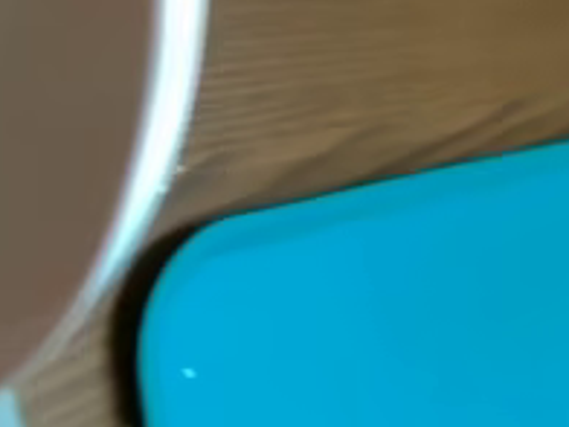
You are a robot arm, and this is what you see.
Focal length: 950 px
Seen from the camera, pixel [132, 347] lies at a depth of 0.346 metres.
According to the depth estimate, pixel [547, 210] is 0.488 metres from the camera.
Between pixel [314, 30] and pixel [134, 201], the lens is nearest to pixel [134, 201].
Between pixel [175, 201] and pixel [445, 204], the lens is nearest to pixel [175, 201].
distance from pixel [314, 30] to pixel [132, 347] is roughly 0.152 metres
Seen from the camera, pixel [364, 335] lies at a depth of 0.412 metres.
